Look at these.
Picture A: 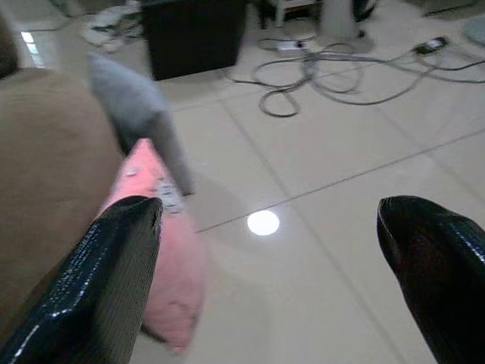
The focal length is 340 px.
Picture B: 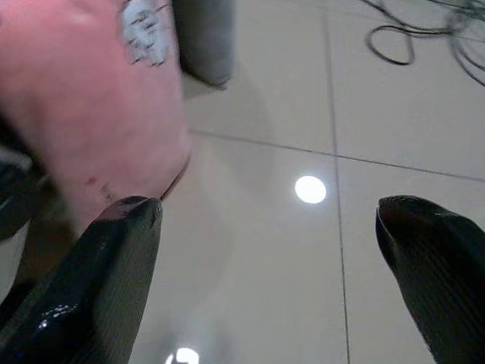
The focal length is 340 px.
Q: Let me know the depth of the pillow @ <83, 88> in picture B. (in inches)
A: 14.2
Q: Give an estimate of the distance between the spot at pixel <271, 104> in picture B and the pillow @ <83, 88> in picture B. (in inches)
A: 20.3
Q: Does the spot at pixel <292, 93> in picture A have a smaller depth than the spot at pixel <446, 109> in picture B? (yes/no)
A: no
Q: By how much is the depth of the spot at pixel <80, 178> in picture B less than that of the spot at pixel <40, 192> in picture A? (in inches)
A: 3.9
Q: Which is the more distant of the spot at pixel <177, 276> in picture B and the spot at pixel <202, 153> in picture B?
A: spot at pixel <202, 153> in picture B
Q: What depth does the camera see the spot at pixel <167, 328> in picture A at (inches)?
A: 25.9
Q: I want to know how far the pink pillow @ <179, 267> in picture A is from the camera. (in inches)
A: 25.2
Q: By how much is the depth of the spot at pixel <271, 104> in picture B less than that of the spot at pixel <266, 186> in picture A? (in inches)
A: 9.5
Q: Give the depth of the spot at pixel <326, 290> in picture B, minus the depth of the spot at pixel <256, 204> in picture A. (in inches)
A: -16.2
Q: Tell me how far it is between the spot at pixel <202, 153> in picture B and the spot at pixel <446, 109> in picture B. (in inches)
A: 25.4
